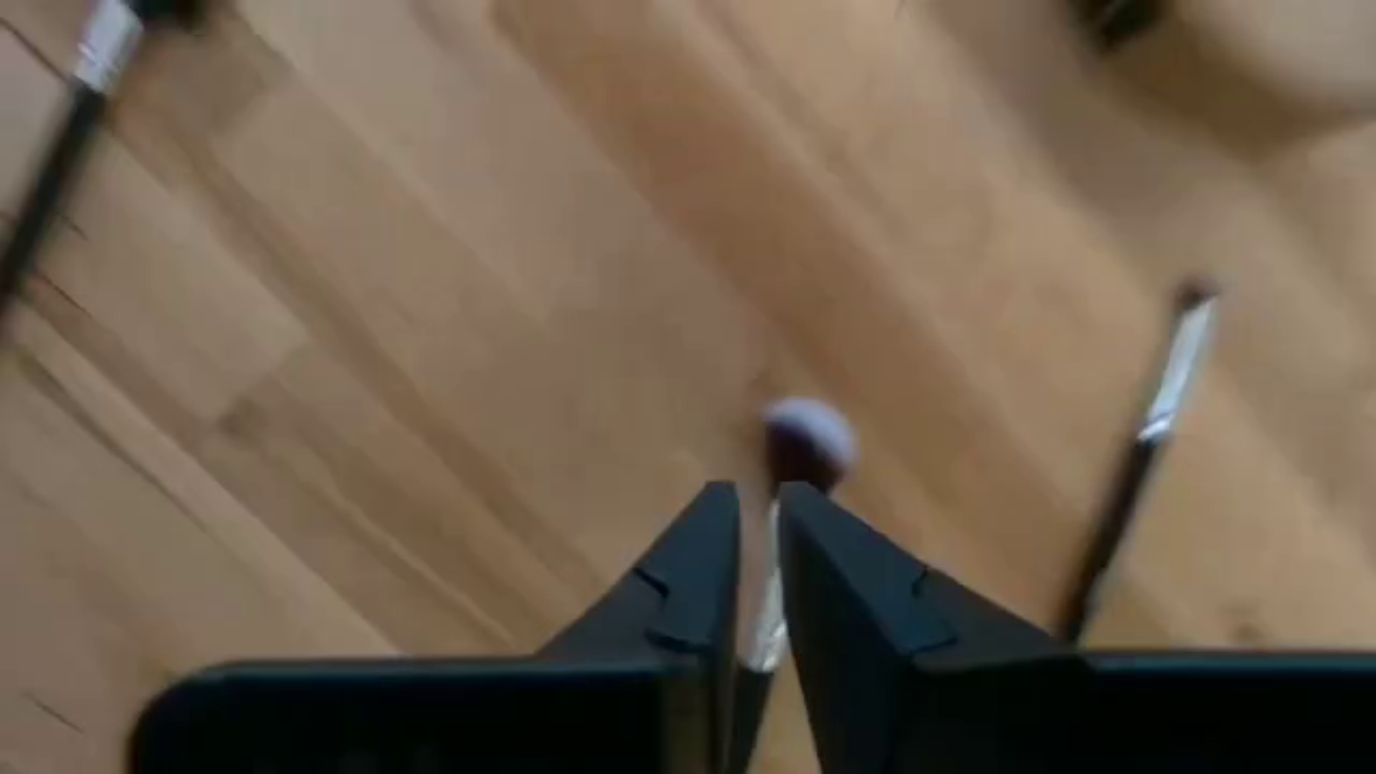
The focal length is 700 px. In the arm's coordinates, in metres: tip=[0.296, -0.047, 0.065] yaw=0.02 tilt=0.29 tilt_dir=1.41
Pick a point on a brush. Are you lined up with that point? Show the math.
Brush: at (807, 443)
Spot straight below the gripper: (722, 435)
Error right in the image ≈ 0.024 m
Error up in the image ≈ -0.002 m
Image right, in the arm's axes = (cos(yaw), sin(yaw)) = (cos(0.02), sin(0.02)) = (1.000, 0.020)
Image up, in the arm's axes = (-sin(yaw), cos(yaw)) = (-0.020, 1.000)
Move = error right · image right + error up · image up = 0.024 · (1.000, 0.020) + (-0.002) · (-0.020, 1.000) = (0.024, -0.002) m
Goal = tip + move = (0.296, -0.047) + (0.024, -0.002) = (0.320, -0.049) m
Length of the move = √(0.024² + (-0.002)²) = 0.024 m
Lined up (within 0.02 m)? 0.024 ≥ 0.02, so no
